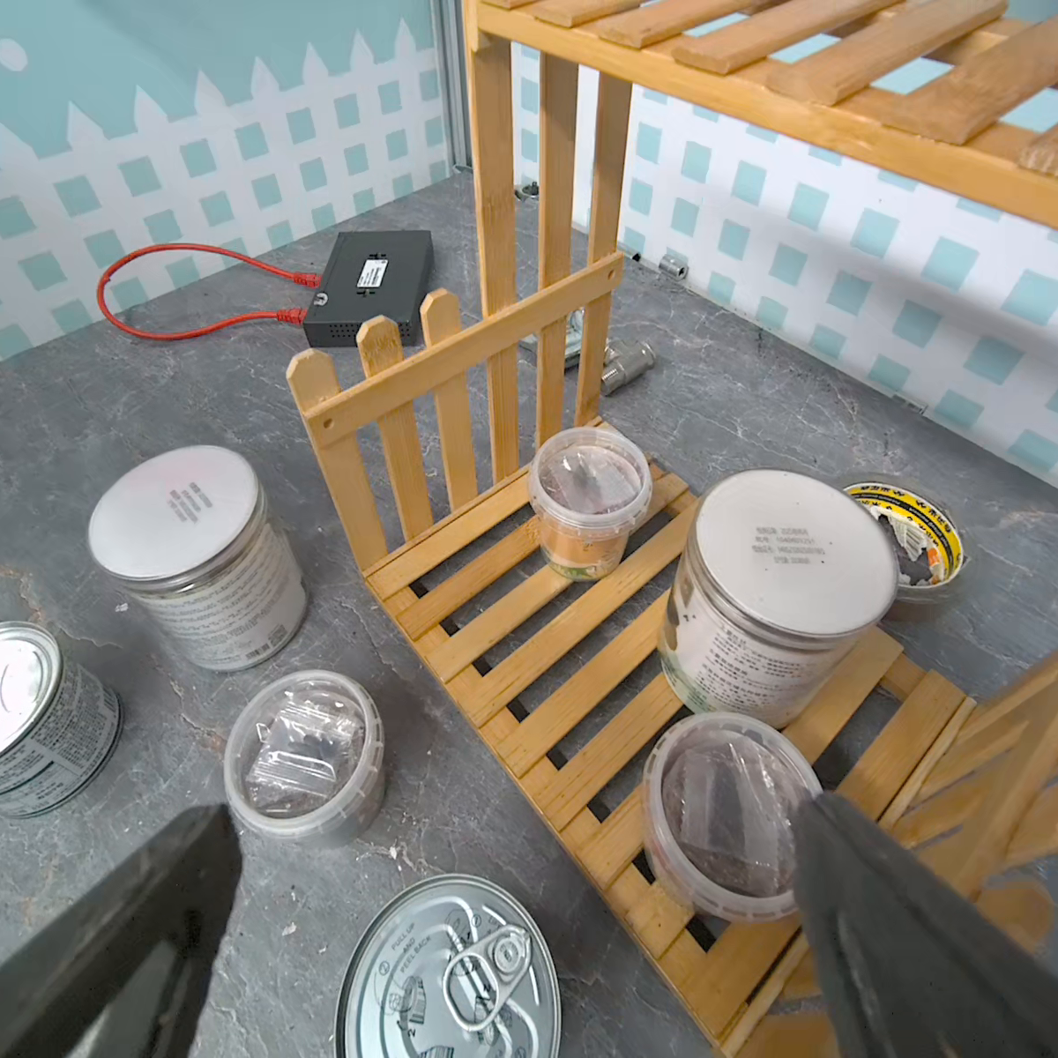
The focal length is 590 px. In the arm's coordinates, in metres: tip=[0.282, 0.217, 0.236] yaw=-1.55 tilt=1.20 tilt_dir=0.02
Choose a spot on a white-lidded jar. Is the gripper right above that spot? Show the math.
White-lidded jar: at (778, 586)
Spot straight below the gripper: (519, 975)
Gap right in the picture ≈ 0.110 m
Gap up in the picture ≈ 0.121 m
Picture right, in the arm's axes = (cos(yaw), sin(yaw)) = (cos(-1.55), sin(-1.55)) = (0.021, -1.000)
Picture up, in the arm's axes = (-sin(yaw), cos(yaw)) = (1.000, 0.021)
Move = gap right × picture right + gap up × picture up = 0.110 × (0.021, -1.000) + 0.121 × (1.000, 0.021) = (0.123, -0.107) m
New position = tip + move = (0.282, 0.217) + (0.123, -0.107) = (0.405, 0.110) m
Distance to move = √(0.123² + (-0.107)²) = 0.163 m
Lined up (within 0.02 m)? 0.163 ≥ 0.02, so no
